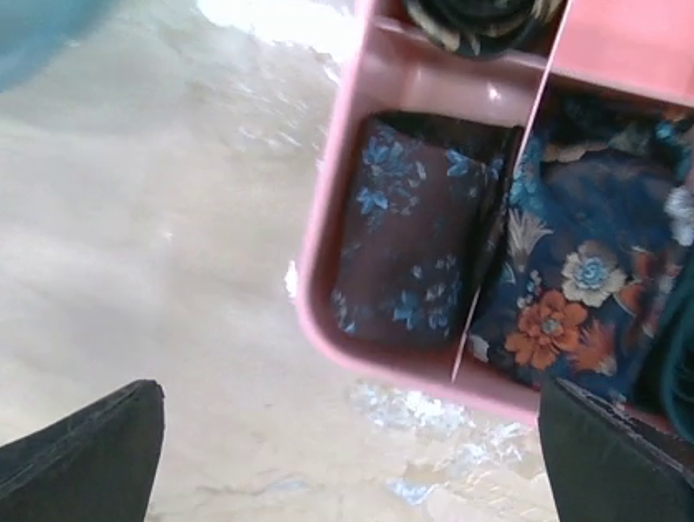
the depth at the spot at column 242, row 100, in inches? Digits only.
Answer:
12.6
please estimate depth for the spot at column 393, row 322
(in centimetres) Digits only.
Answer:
22.1
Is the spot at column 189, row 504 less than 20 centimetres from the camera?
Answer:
Nope.
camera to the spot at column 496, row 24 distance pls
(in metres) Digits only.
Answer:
0.225
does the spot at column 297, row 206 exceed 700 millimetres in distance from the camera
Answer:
Nope.
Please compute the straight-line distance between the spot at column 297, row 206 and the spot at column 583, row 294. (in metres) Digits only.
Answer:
0.149
